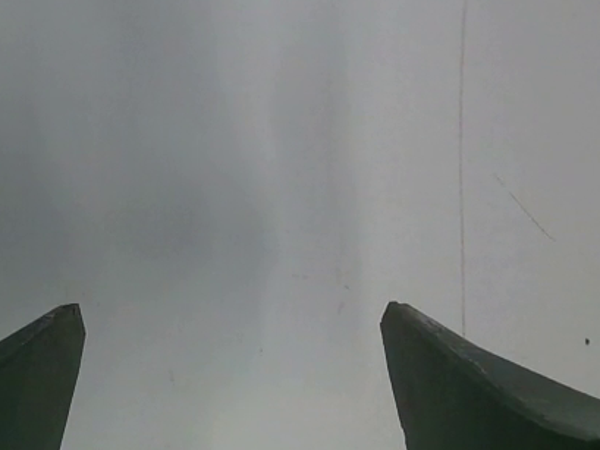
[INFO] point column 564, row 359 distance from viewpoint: 235 mm
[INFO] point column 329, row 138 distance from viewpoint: 210 mm
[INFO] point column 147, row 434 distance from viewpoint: 200 mm
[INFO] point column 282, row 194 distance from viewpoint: 207 mm
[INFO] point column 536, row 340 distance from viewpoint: 232 mm
